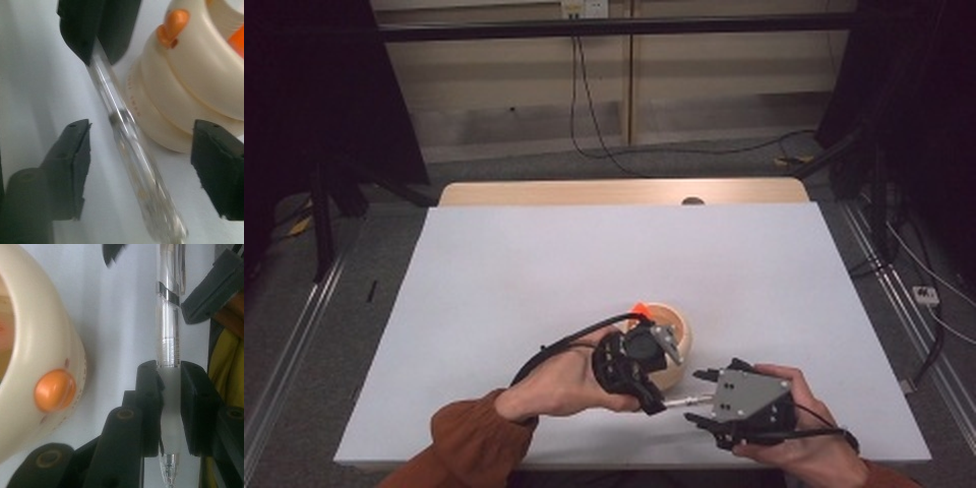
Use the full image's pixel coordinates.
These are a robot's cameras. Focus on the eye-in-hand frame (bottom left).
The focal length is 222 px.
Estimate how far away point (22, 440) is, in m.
0.082
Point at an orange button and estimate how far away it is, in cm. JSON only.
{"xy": [54, 390], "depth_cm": 7.9}
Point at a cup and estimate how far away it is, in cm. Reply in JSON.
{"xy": [34, 346], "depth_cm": 7.7}
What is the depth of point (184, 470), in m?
0.177
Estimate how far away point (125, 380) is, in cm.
17.7
